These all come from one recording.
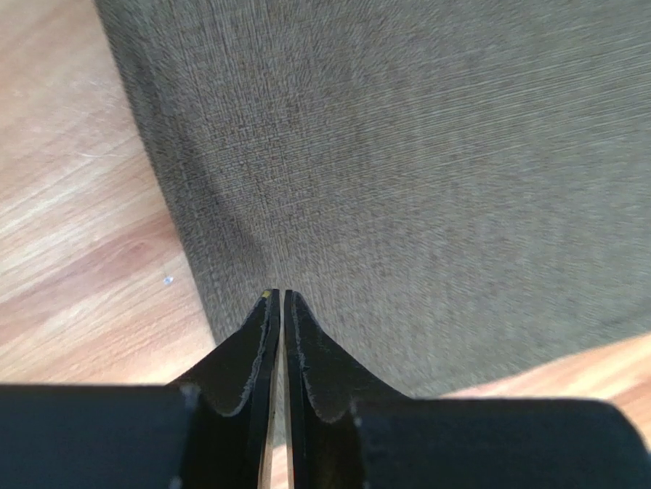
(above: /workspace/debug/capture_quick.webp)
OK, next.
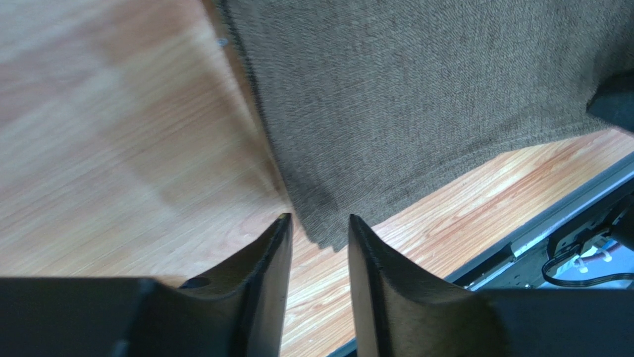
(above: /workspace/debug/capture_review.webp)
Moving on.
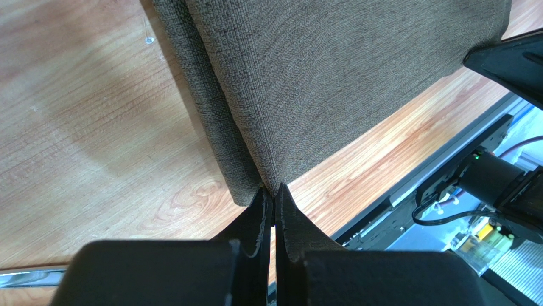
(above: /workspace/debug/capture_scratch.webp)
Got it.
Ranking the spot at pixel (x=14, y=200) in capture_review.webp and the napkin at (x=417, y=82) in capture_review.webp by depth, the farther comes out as the napkin at (x=417, y=82) in capture_review.webp.
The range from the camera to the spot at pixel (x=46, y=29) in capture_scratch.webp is 86 mm.
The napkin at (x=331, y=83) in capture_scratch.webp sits 163 mm from the camera.
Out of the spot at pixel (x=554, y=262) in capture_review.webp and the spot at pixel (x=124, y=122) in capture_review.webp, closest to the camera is the spot at pixel (x=124, y=122) in capture_review.webp.
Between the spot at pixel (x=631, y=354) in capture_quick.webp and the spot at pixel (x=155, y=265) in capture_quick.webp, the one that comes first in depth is the spot at pixel (x=155, y=265) in capture_quick.webp.
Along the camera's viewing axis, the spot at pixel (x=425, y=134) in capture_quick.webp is 156 mm out.
